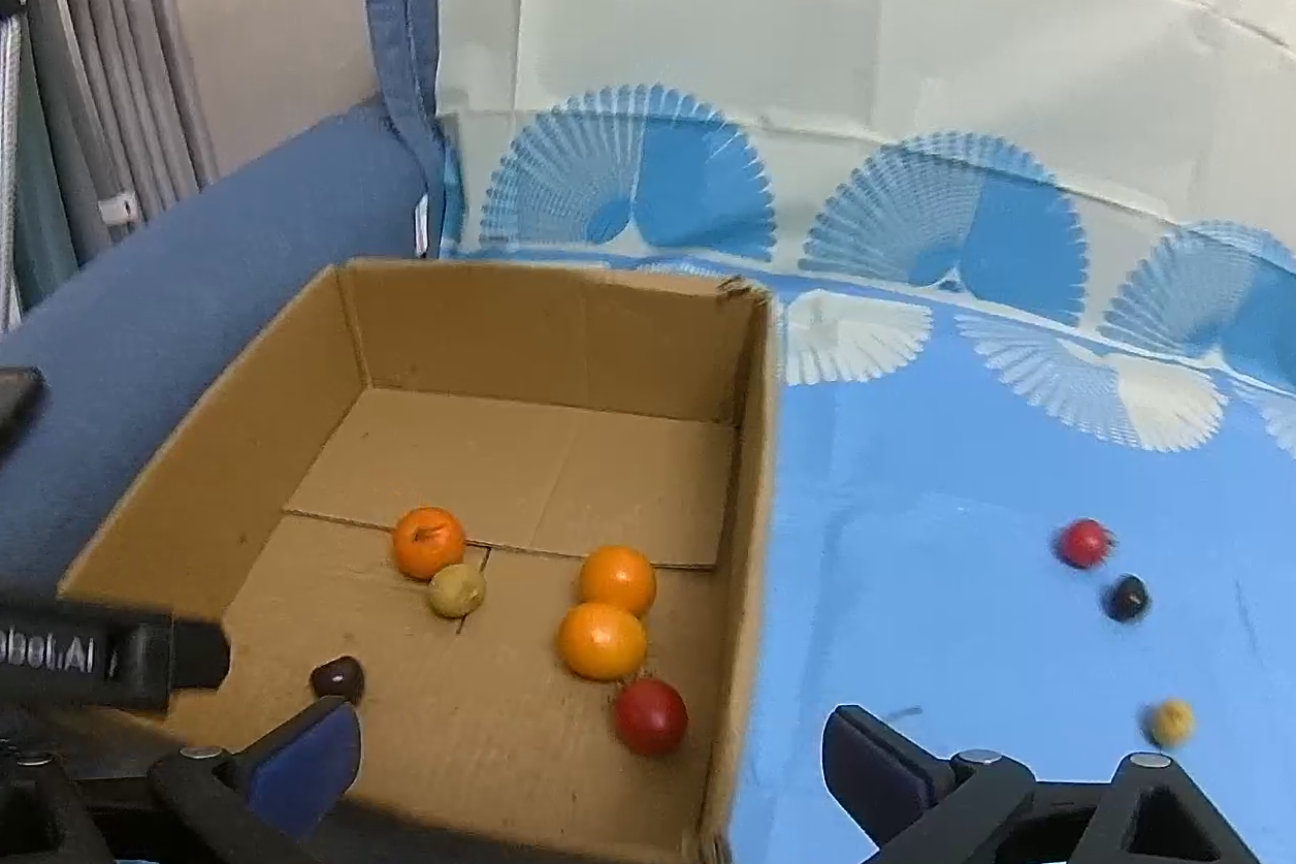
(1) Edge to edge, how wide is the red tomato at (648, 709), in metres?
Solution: 0.03m
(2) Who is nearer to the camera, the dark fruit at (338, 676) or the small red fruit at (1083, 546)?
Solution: the dark fruit
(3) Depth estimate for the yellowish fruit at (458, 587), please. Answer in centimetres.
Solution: 39cm
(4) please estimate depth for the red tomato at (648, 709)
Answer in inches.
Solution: 13in
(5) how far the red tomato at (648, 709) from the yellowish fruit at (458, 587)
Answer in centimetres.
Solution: 12cm
